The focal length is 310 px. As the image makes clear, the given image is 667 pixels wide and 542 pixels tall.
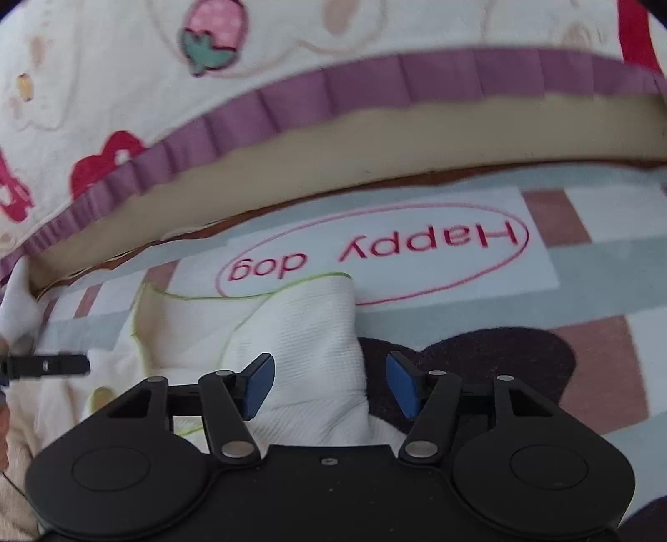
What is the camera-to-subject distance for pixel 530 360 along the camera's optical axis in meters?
0.152

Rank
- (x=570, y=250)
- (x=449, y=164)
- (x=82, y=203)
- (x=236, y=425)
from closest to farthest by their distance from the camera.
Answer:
1. (x=236, y=425)
2. (x=570, y=250)
3. (x=449, y=164)
4. (x=82, y=203)

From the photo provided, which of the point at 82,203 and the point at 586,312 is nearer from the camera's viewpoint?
the point at 586,312

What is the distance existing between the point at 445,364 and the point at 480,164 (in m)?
0.202

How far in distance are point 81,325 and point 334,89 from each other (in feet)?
1.550

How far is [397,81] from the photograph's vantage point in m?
0.207

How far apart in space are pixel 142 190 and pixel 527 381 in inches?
16.50

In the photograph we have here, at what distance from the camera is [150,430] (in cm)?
5.6

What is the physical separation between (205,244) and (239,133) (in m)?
0.139

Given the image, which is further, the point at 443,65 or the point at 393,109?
the point at 393,109

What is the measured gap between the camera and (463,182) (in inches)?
9.99

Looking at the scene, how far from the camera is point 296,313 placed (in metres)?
0.178

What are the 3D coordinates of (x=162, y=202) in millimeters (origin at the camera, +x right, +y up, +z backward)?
(-210, 109, -337)

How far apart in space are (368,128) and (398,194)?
0.222 ft

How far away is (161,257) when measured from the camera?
367 mm

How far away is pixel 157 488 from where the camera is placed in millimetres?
40

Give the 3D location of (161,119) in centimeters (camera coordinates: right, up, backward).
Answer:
(-17.1, 17.2, -24.5)

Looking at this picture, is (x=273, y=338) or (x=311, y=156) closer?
(x=273, y=338)

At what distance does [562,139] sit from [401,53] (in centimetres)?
18.0

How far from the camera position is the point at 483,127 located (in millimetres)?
231

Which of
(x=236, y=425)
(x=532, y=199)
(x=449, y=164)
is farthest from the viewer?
(x=449, y=164)

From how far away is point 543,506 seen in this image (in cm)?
3.3

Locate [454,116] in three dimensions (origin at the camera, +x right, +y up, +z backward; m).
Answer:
(0.109, 0.153, -0.228)
